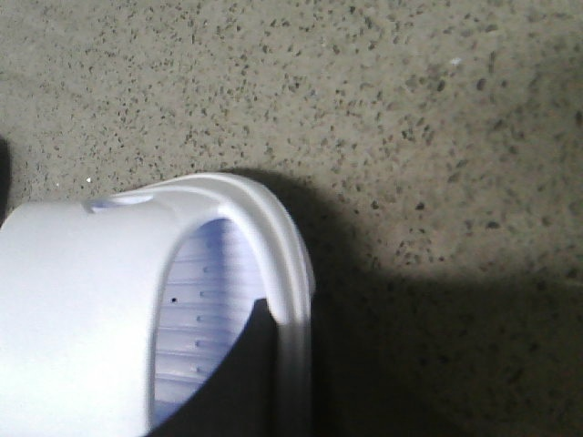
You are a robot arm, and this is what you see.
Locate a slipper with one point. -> (101,301)
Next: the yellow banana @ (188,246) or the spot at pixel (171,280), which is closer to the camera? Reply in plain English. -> I don't see a yellow banana.
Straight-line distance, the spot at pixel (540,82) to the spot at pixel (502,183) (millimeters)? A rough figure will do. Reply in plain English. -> approx 26 mm
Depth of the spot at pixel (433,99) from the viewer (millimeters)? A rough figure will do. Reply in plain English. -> Around 127 mm.
